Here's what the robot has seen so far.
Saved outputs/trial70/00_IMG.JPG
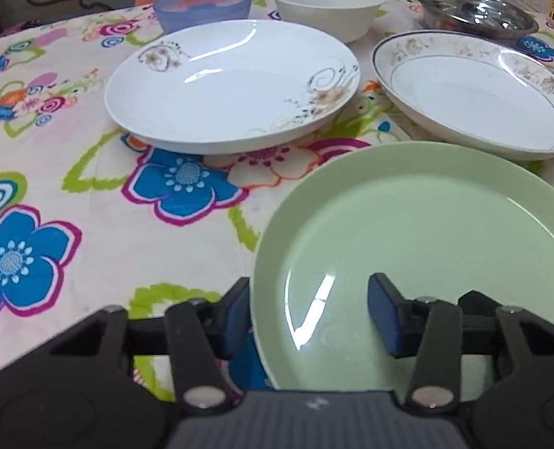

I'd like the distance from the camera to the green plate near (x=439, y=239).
Approximately 0.188 metres.
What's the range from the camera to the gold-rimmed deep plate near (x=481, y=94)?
0.284 metres.
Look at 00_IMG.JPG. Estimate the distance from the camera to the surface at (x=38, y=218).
Roughly 0.206 metres from the viewpoint.
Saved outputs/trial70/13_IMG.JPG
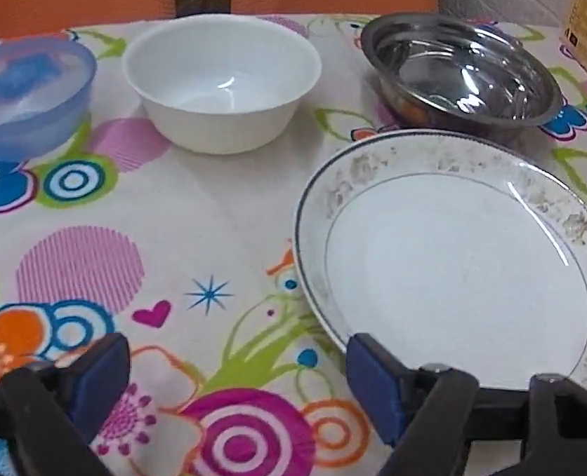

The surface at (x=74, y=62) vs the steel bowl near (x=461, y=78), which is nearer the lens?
Should be the surface at (x=74, y=62).
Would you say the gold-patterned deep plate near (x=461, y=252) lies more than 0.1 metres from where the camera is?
yes
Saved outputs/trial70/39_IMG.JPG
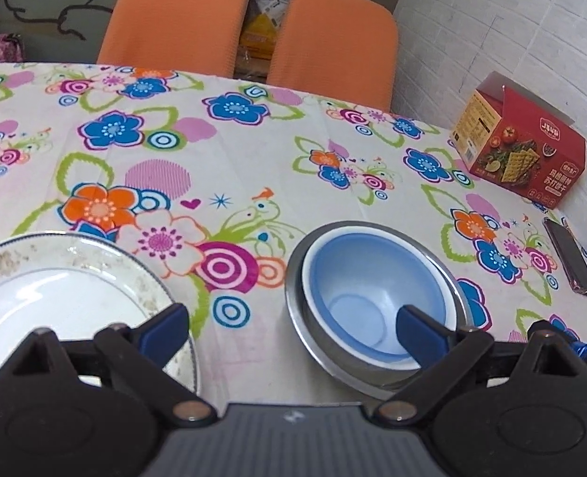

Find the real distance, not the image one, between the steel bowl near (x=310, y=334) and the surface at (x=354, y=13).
roughly 0.950 metres
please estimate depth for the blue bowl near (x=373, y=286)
It's roughly 0.275 metres from the lens.
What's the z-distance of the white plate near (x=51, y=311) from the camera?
I'd estimate 0.185 metres.
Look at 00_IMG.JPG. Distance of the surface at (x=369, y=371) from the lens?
I'd say 0.147 metres.
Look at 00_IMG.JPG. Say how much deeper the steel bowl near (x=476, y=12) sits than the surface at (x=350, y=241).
0.163 metres.
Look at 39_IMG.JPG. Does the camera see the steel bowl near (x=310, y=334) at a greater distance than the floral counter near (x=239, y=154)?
no
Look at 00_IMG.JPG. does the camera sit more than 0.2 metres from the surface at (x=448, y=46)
yes
